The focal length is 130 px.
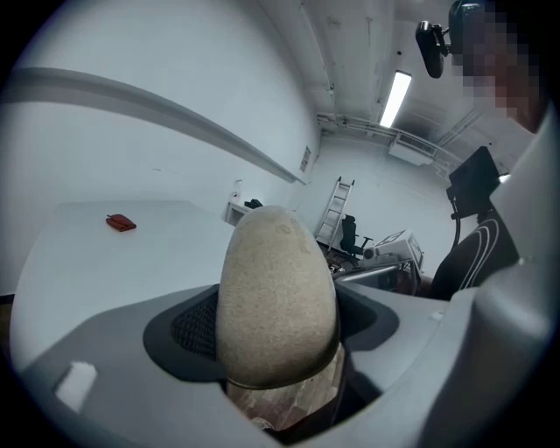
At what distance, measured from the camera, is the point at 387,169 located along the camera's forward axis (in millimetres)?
2397

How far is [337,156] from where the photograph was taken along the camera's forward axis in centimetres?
283.1

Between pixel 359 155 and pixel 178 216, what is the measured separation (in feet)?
11.54

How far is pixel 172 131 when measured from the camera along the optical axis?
708mm

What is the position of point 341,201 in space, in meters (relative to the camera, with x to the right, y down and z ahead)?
(1.407, -0.486, 2.808)

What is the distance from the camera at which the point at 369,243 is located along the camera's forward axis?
2.56 metres

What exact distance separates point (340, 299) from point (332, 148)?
11.799ft

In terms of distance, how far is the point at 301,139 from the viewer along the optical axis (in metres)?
2.10

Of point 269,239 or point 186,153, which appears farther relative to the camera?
point 186,153

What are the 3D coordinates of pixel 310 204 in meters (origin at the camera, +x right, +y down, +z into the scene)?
(0.741, -0.456, 3.127)

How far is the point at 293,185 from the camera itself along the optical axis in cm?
270.1

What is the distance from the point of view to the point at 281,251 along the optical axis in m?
0.07

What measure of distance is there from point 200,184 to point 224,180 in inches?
10.80

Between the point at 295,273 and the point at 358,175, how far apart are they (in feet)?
11.01

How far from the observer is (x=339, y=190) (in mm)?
2832

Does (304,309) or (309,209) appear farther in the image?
(309,209)

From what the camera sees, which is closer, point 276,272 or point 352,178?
point 276,272
